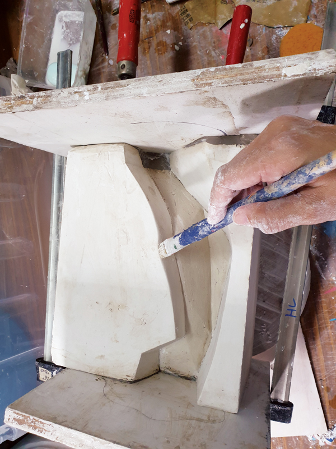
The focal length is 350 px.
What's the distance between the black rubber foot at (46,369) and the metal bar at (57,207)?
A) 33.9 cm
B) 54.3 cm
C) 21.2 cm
C) 21.2 cm
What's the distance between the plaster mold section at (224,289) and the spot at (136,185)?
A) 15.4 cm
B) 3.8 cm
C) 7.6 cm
A) 15.4 cm
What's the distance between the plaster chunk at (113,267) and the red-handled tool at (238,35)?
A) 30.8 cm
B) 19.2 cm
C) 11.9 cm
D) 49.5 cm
A) 30.8 cm
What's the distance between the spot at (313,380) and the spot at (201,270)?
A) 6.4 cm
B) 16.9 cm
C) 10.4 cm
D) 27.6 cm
D) 27.6 cm
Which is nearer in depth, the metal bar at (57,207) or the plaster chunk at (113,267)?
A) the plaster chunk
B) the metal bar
A) the plaster chunk
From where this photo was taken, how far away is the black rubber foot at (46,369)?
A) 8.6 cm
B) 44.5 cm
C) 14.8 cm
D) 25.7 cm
B) 44.5 cm
